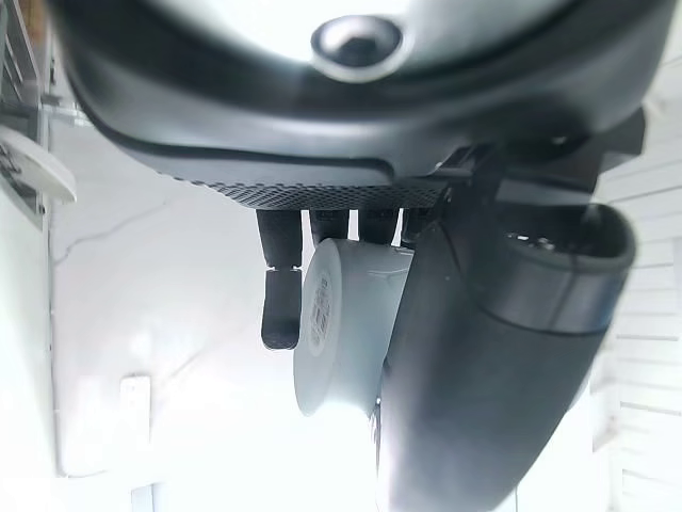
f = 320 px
Which object, pixel [228, 368] or pixel [503, 195], has more distance to the camera?
Answer: Pixel [228, 368] sits farther back.
which one closer to camera, pixel [413, 285] or pixel [408, 126]?
Answer: Pixel [408, 126] is nearer.
Find the depth of pixel [7, 101].
Answer: 0.596m, roughly.
How far into the scene is pixel [505, 350], counting from the camera?
Answer: It's roughly 0.062m from the lens.
Let me know the depth of pixel [367, 397].
Answer: Maybe 0.099m.
